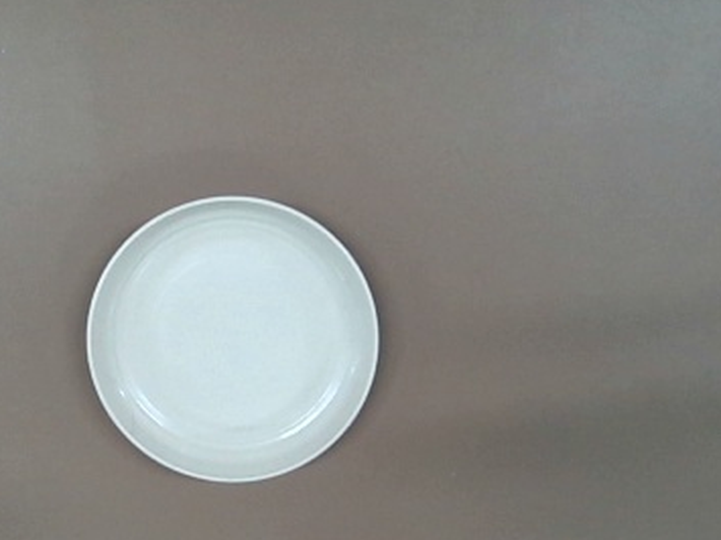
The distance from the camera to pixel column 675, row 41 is 57 cm.
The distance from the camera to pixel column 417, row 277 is 56 cm.
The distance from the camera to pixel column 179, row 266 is 53 cm.
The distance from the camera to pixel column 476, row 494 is 58 cm.
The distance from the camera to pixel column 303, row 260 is 54 cm.
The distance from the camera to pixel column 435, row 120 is 55 cm.
